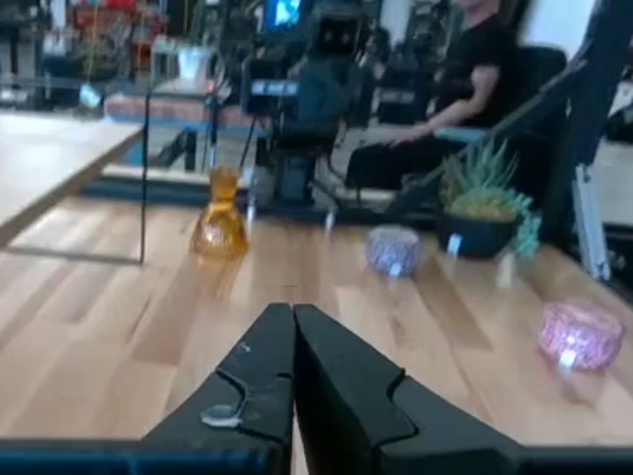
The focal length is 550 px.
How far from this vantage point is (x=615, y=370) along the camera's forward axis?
523 millimetres

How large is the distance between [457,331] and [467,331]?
0.035ft

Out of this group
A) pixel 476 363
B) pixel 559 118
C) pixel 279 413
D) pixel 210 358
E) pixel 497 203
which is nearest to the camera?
pixel 279 413

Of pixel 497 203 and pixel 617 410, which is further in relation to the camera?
pixel 497 203

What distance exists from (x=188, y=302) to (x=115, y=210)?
295 mm

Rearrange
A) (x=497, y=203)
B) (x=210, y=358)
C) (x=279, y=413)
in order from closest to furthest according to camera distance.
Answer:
(x=279, y=413) → (x=210, y=358) → (x=497, y=203)

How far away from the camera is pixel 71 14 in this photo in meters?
3.282

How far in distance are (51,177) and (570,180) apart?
0.696 metres

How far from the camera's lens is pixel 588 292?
2.267ft

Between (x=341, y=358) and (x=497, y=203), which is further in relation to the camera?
(x=497, y=203)

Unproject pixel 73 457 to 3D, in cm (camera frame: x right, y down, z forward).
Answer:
(-1.6, 1.4, 3.4)

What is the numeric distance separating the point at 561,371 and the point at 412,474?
511mm

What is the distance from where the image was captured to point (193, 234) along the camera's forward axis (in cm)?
66.9

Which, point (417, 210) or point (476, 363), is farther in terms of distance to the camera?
point (417, 210)

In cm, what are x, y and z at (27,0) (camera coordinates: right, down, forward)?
(-183.2, -151.0, 324.8)

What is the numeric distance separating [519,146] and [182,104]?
4.913 ft

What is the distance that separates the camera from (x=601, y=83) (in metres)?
0.762

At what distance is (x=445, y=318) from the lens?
577 millimetres

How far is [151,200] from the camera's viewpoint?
80.4 cm

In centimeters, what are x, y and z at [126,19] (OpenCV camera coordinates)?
(-119.5, -137.6, 330.7)

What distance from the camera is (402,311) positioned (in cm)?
57.5

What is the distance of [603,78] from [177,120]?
5.123 ft

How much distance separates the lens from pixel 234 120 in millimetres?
1935
